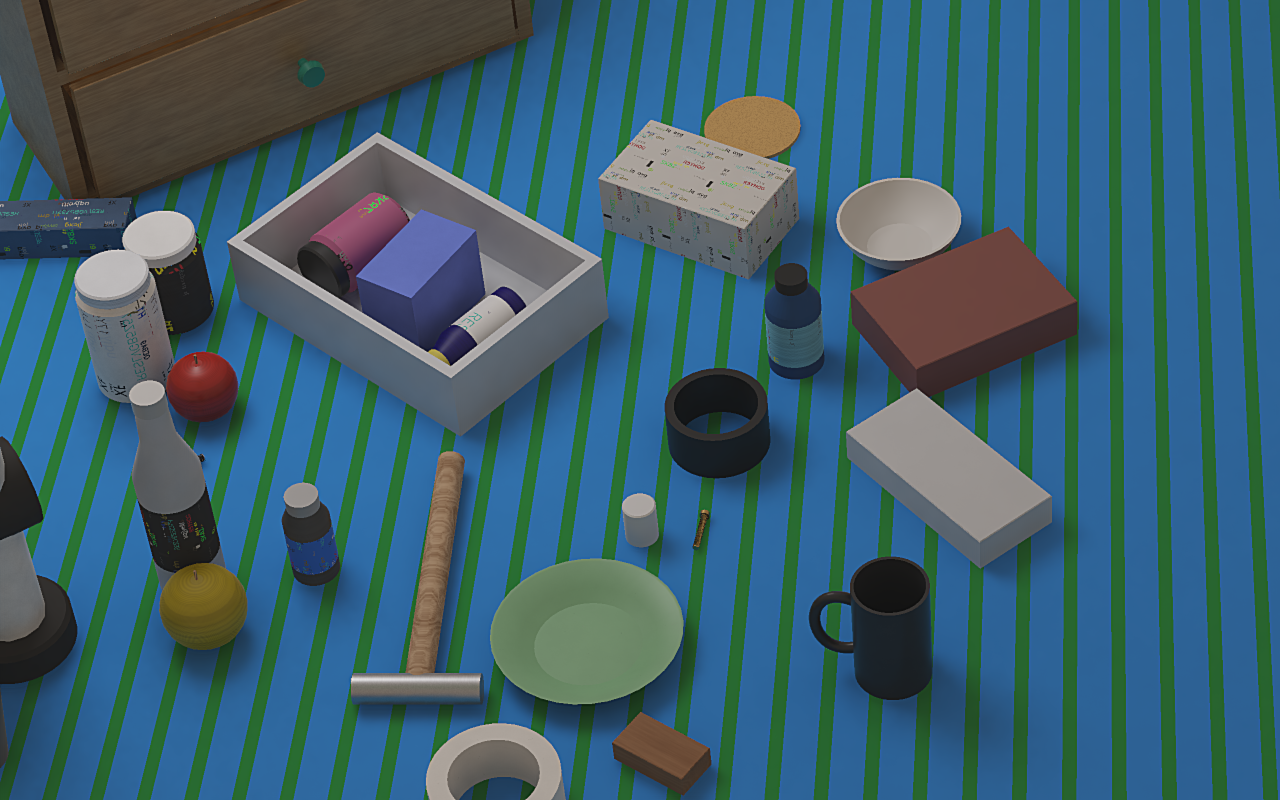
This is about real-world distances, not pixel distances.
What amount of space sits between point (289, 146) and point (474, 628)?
69.5 centimetres

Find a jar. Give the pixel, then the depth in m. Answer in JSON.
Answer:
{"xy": [173, 267], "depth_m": 3.237}

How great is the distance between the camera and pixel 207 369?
3172mm

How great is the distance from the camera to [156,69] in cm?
335.0

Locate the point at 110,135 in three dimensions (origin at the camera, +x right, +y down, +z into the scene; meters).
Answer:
(-0.516, -0.258, 3.371)

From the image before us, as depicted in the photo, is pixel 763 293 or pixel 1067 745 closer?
pixel 1067 745

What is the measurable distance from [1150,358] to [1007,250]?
0.558ft

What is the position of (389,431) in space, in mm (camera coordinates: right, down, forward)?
(-230, 29, 3180)

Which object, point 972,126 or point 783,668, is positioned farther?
point 972,126

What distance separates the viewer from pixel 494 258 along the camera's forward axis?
3330 mm

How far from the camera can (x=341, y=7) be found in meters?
3.416

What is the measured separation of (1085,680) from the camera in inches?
114.25

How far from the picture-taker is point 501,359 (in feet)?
10.376

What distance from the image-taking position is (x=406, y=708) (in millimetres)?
2940

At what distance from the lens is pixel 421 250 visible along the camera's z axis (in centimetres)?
322.7

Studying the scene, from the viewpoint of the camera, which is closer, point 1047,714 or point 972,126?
point 1047,714

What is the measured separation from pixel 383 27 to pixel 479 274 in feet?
1.080

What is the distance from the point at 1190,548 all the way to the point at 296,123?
103.5 centimetres
